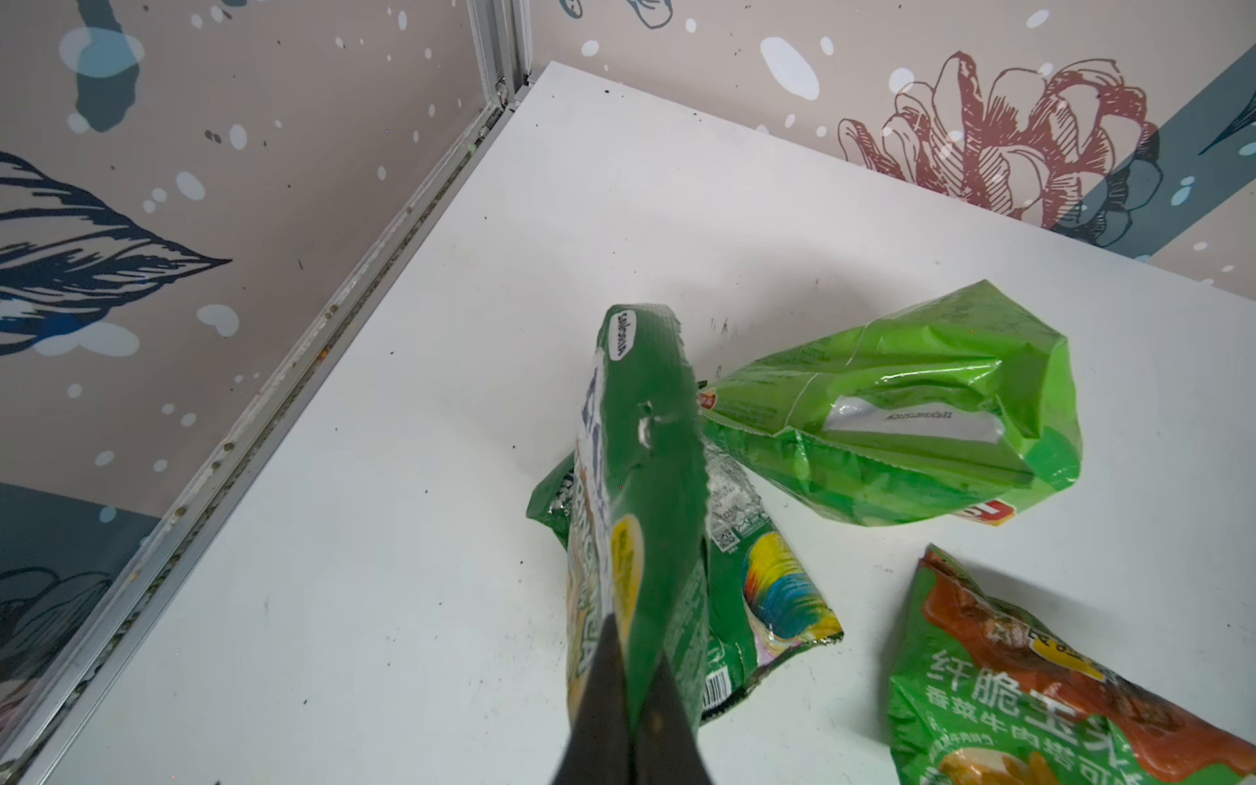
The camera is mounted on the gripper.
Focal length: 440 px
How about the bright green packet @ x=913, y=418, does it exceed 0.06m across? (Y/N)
Y
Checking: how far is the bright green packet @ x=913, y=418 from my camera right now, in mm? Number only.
181
